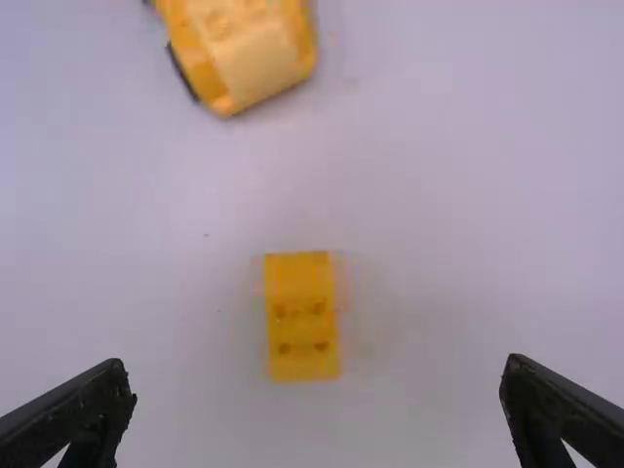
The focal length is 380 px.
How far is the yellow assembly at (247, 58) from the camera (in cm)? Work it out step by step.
Actual size ≈ 6.0 cm
Edge pixels: (173, 58), (316, 58)
Size in the image = 316 - 173 = 143 px
Depth = focal length · actual size / size in the image = 380 · 6.0 / 143 = 15.9 cm
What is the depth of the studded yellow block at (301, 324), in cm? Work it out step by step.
Actual size ≈ 5.9 cm
Edge pixels: (298, 252), (304, 380)
Size in the image = √((304 - 298)² + (380 - 252)²) = 128 px
Depth = focal length · actual size / size in the image = 380 · 5.9 / 128 = 17.5 cm
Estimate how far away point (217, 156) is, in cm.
18.4
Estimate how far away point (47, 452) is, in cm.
6.8
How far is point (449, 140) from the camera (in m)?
0.190
